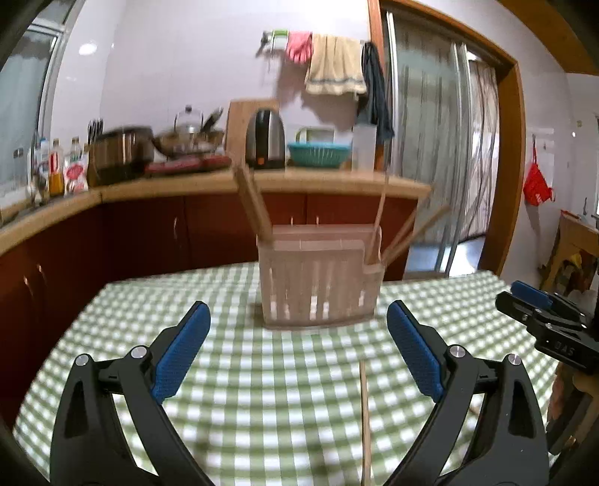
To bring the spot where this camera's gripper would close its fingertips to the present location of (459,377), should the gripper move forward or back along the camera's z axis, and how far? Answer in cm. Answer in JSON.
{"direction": "back", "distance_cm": 7.9}

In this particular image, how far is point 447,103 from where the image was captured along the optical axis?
48.70 inches

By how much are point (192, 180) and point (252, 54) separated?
2.850 ft

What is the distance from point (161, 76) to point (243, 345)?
1.414 metres

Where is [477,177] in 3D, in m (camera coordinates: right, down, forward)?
(1.508, -0.543, 1.462)

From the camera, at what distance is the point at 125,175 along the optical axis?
0.683m

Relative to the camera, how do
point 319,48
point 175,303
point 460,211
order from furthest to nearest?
point 460,211 > point 319,48 > point 175,303

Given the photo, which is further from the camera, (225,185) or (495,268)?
(495,268)

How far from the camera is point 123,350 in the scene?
24.4 centimetres

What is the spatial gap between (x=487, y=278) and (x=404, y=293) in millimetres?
300

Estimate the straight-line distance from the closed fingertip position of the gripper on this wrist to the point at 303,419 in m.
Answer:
0.172

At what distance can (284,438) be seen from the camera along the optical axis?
6.75 inches

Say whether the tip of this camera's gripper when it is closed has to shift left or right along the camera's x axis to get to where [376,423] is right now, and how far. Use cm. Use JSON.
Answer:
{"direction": "right", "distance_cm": 8.5}

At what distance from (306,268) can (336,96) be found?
3.554ft

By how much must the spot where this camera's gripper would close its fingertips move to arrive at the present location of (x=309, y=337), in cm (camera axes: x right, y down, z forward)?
(1.6, 10.8, 19.3)

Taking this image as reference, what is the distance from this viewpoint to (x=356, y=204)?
2.159ft

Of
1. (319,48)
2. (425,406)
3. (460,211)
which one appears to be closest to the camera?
(425,406)

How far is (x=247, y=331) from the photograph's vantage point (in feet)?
1.074

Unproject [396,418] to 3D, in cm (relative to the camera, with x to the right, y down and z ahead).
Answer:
(11.0, 20.0, 18.6)

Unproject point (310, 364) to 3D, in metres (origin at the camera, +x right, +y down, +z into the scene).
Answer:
(0.015, 0.163, 0.274)

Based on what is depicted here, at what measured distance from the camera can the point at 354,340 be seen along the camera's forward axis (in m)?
0.317

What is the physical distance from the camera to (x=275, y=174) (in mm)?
683

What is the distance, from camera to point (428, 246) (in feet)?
5.314

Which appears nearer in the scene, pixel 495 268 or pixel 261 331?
pixel 261 331

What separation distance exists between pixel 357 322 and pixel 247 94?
114.4 cm

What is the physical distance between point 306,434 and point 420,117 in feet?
5.817

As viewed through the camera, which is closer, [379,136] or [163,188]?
[163,188]
